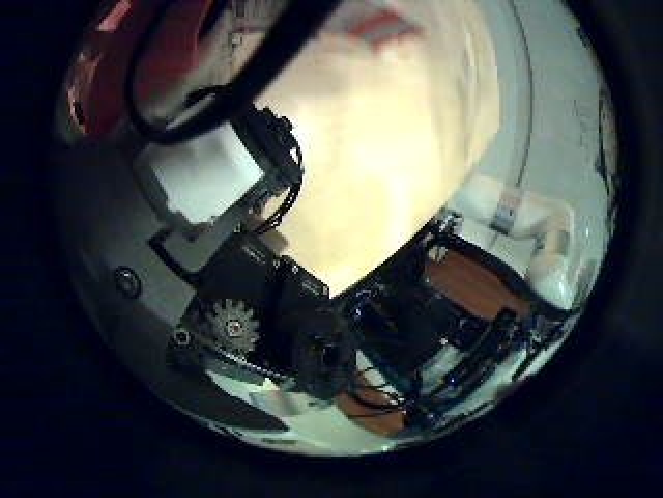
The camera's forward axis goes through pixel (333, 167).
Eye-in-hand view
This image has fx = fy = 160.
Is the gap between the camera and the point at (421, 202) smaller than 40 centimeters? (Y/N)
Y.

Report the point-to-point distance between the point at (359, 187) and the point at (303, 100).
7.0 centimeters.

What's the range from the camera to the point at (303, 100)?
7.8 centimeters.

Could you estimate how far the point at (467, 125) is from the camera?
19.1 centimeters.

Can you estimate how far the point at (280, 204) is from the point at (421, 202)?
15.8 centimeters.

